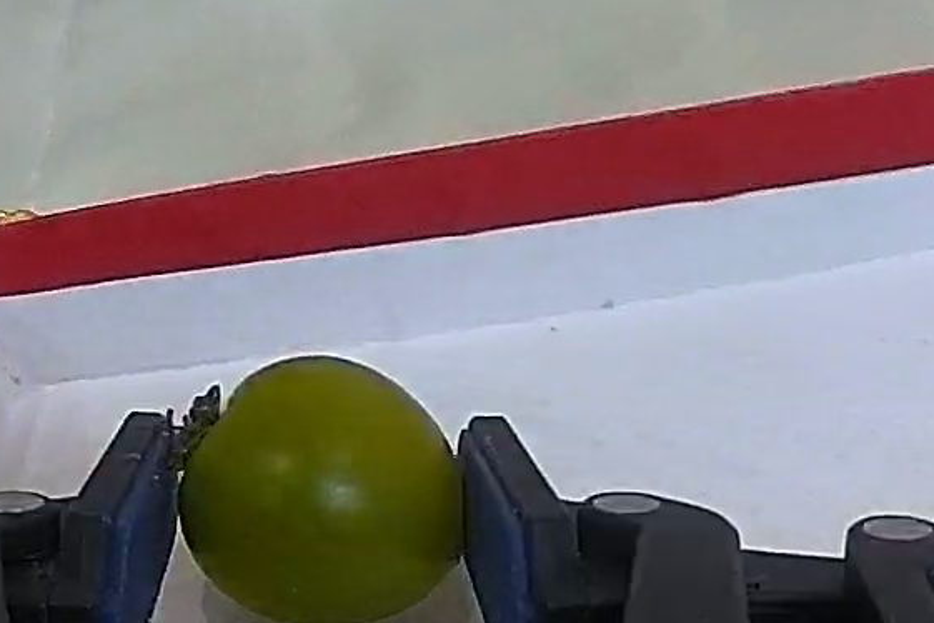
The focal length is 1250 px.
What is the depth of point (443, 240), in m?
0.20
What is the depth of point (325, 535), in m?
0.13
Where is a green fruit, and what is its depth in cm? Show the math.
Pixel: (320, 498)
Opposite edges: (217, 418), (437, 583)
Apparent size = sqrt((437 - 217)^2 + (583 - 418)^2) = 275 px
True size: about 3.1 cm
Distance from the camera = focal length * true size / apparent size = 1250 * 3.1 / 275 = 14.1 cm
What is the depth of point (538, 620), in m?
0.10
